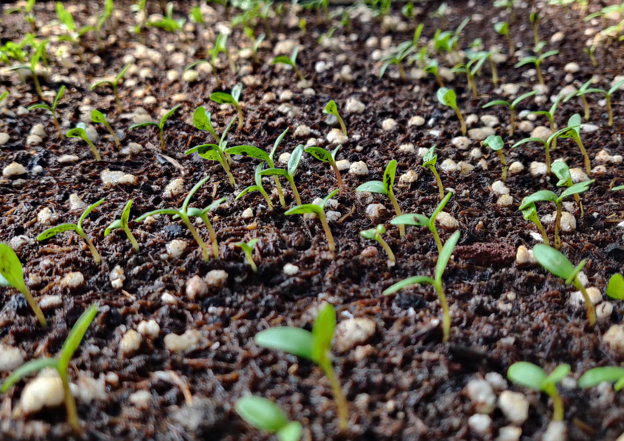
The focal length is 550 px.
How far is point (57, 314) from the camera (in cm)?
16.9
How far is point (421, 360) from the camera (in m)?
0.155
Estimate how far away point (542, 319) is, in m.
0.168
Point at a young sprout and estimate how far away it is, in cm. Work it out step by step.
Location: (310, 350)
Opposite edges: (289, 326), (346, 427)
Apparent span = √((346 − 289)² + (427 − 326)²) = 116 px
Actual span ≈ 2.7 cm
Distance from the camera = focal length × actual span ÷ apparent span = 550 × 2.7 ÷ 116 = 12.8 cm
